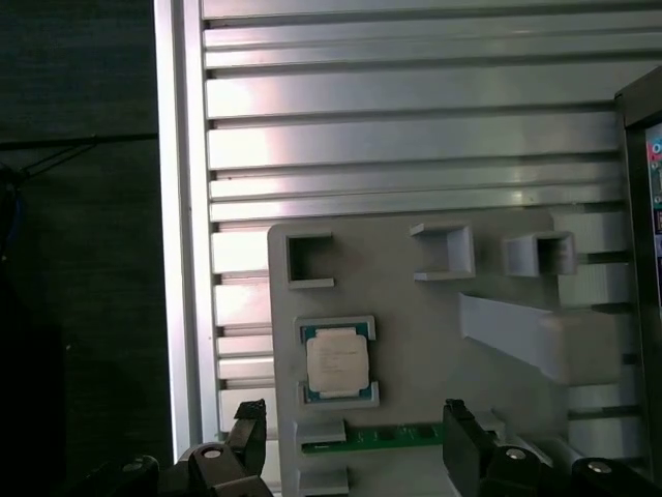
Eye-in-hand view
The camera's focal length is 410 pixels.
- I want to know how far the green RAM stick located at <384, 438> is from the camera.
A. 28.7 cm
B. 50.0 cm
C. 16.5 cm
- A
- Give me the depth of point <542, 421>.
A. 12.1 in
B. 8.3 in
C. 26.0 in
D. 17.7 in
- A
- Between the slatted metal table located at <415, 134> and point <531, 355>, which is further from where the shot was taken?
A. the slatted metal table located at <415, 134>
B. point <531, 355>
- A
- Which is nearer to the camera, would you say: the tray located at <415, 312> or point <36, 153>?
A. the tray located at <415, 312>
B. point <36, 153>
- A
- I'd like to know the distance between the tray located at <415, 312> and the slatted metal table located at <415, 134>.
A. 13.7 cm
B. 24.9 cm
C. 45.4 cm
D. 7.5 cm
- A
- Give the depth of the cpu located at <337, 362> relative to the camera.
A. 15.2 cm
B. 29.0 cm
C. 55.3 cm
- B
